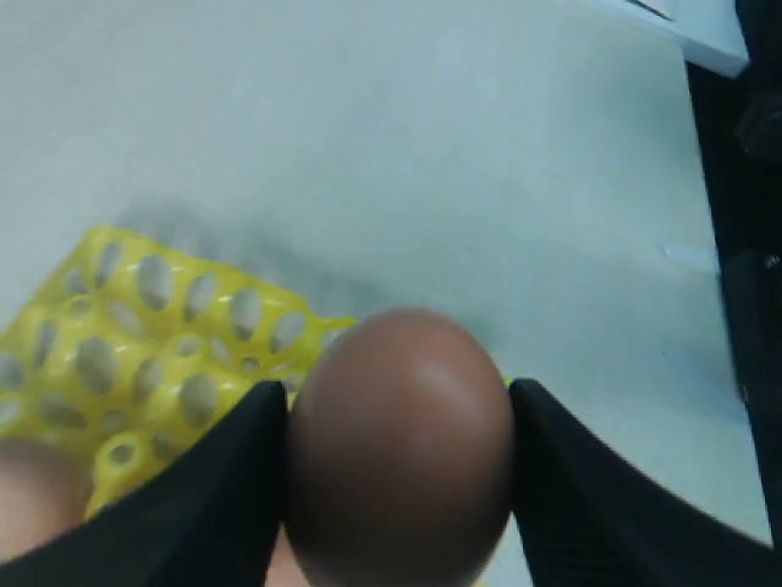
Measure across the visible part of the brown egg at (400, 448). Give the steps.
Real size ≈ 4.0 cm
Opposite edges: (287, 448), (513, 448)
Size in pixels = 513 − 287 = 226 px
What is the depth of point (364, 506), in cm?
9.4
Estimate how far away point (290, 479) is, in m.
0.106
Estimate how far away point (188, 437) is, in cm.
25.5
